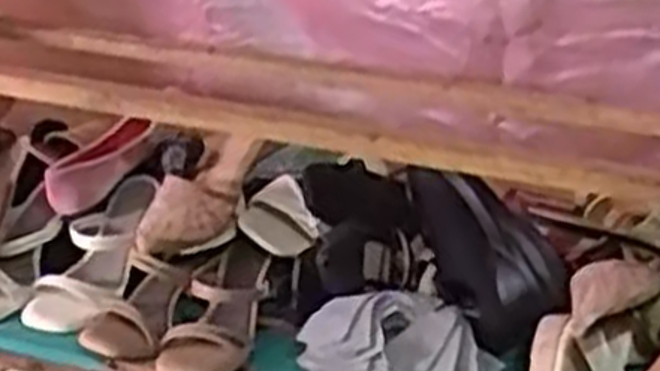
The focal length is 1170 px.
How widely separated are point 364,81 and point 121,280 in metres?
0.41

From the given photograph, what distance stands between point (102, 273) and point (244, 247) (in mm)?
167

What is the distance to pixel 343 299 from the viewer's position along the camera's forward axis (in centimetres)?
125.0

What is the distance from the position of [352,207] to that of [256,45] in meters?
0.24

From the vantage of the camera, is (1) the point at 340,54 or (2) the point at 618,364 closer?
(2) the point at 618,364

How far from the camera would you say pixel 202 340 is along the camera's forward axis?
48.75 inches

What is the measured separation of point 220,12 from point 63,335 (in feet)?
1.51

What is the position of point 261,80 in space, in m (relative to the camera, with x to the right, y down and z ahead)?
(-0.089, -0.136, 1.498)

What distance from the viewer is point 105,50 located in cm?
147.7

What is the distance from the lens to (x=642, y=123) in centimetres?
132.8

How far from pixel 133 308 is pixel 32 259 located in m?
0.15

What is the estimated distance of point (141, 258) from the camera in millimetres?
1291

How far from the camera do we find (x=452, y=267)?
130.4 centimetres

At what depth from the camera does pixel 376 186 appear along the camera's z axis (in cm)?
140.5

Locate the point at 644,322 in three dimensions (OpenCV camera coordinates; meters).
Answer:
(0.316, 0.138, 1.196)

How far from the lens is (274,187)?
1.36 m

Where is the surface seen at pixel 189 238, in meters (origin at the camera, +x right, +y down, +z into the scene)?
(-0.161, 0.061, 1.331)

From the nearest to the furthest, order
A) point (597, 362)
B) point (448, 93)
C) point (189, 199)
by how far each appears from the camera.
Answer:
point (597, 362) < point (189, 199) < point (448, 93)

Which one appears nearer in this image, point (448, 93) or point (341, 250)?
point (341, 250)

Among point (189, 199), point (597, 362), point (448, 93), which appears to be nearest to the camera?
point (597, 362)

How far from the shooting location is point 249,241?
1342 millimetres

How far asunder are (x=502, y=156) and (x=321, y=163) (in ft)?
1.05

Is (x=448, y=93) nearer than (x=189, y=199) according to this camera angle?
No
